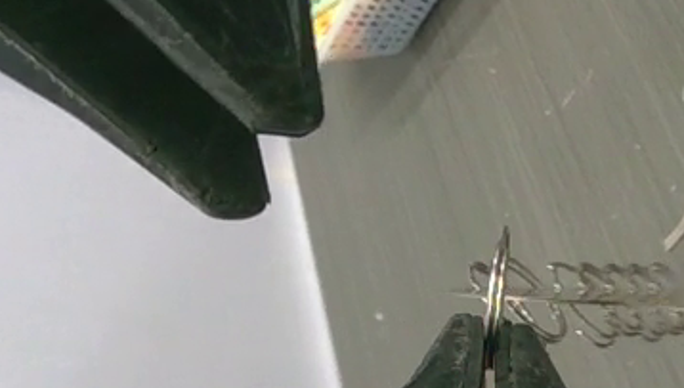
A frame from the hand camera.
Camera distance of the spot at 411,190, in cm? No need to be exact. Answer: 81cm
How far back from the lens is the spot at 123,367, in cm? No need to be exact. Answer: 86cm
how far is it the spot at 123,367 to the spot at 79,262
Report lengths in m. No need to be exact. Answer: 0.12m
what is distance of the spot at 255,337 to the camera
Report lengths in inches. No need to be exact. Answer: 37in
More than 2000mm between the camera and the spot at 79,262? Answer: no
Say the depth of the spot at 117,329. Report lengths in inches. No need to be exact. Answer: 35in
